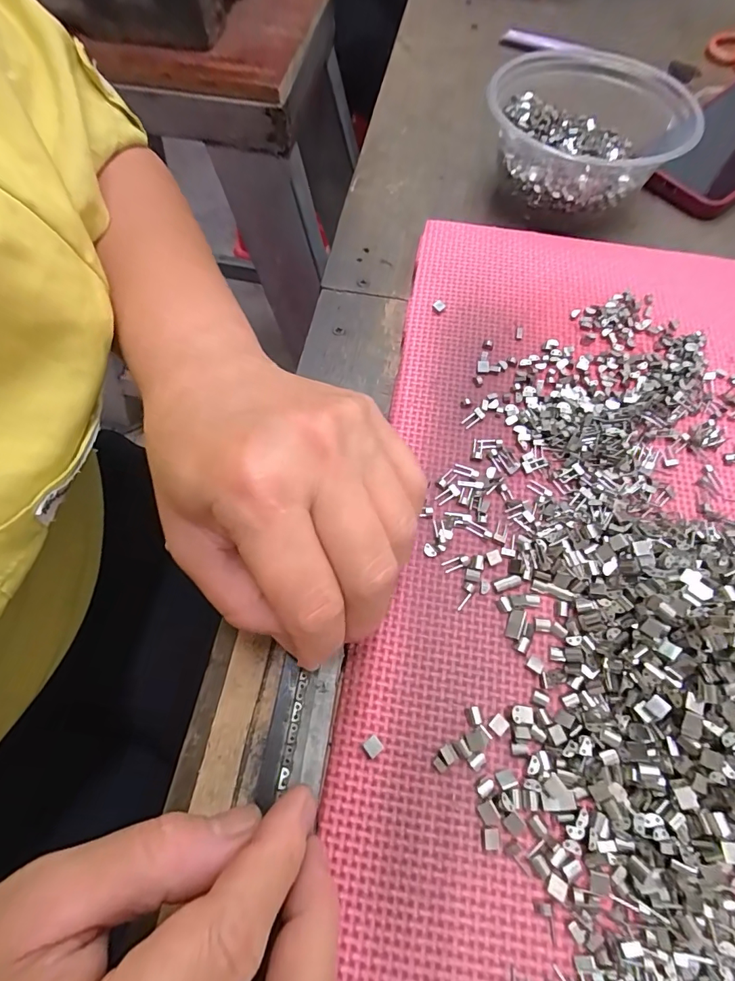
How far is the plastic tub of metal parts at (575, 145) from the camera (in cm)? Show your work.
Opposite edges: (493, 118), (704, 118)
Real span ~ 15.1 cm
Span in the image = 704 - 493 = 211 px
Focal length ~ 440 px
Depth = focal length * real span / span in the image = 440 * 15.1 / 211 = 31.5 cm
